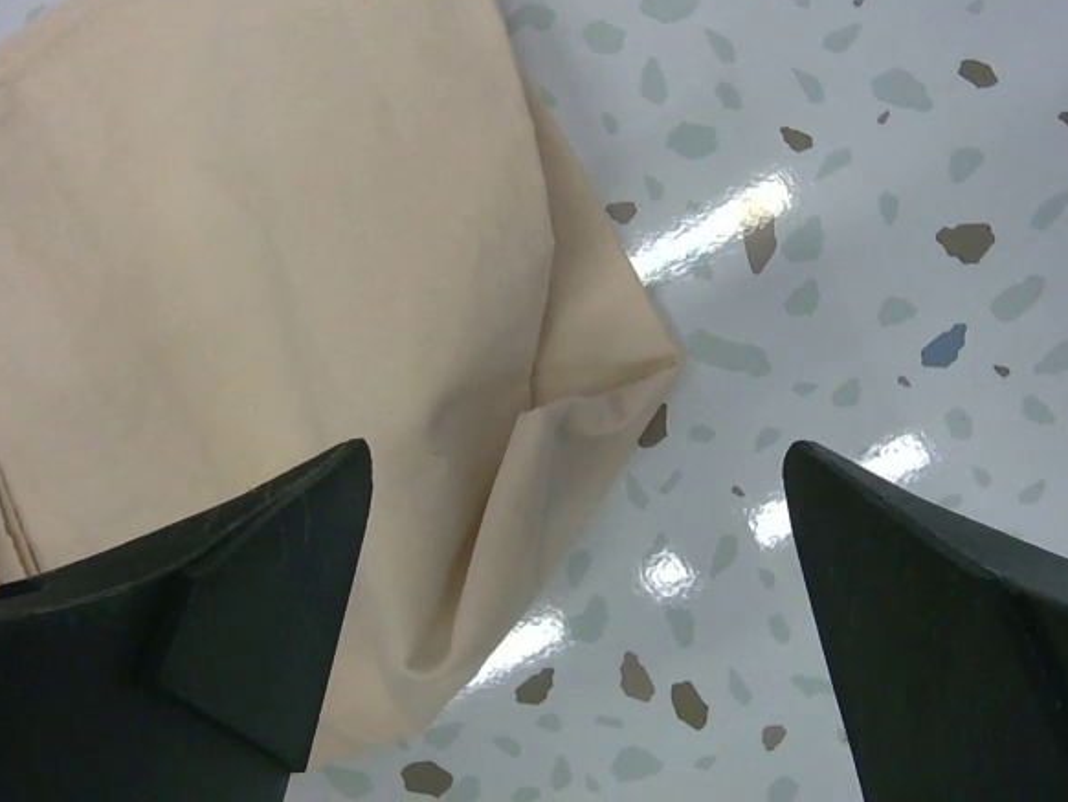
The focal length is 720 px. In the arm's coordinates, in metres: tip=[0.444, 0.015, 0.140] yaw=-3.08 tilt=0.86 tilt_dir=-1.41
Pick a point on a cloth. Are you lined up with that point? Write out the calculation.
Cloth: pixel (289, 219)
Going straight down, the gripper lands at: (616, 418)
Error right in the picture ≈ -0.125 m
Error up in the picture ≈ 0.074 m
Picture right, in the arm's axes = (cos(yaw), sin(yaw)) = (cos(-3.08), sin(-3.08)) = (-0.998, -0.062)
Picture up, in the arm's axes = (-sin(yaw), cos(yaw)) = (0.062, -0.998)
Move = error right × picture right + error up × picture up = -0.125 × (-0.998, -0.062) + 0.074 × (0.062, -0.998) = (0.129, -0.066) m
New position = tip + move = (0.444, 0.015) + (0.129, -0.066) = (0.573, -0.051) m
Length of the move = √(0.129² + (-0.066)²) = 0.145 m
Lined up (within 0.02 m)? 0.145 ≥ 0.02, so no
